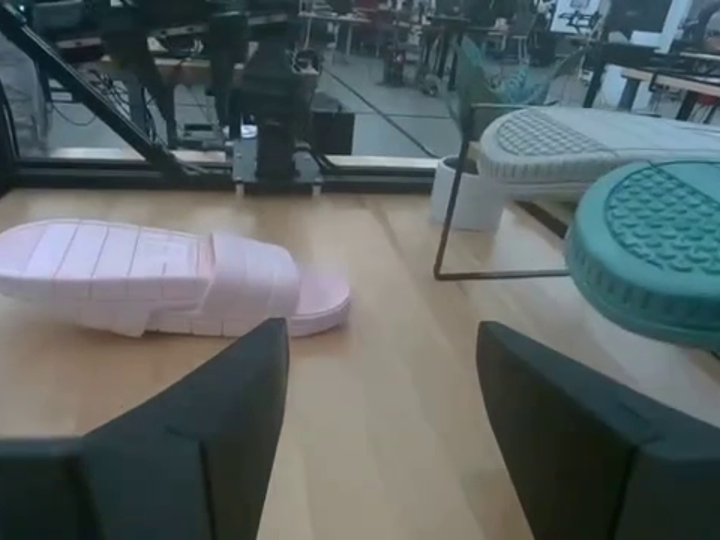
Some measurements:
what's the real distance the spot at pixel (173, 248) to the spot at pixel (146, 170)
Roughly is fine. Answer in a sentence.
Between the spot at pixel (173, 248) and the spot at pixel (146, 170), the distance is 32 cm.

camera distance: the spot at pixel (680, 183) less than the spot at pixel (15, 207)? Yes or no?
yes

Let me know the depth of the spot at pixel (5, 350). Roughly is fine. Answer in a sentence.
Relative to the camera, the spot at pixel (5, 350) sits at a depth of 35 cm.

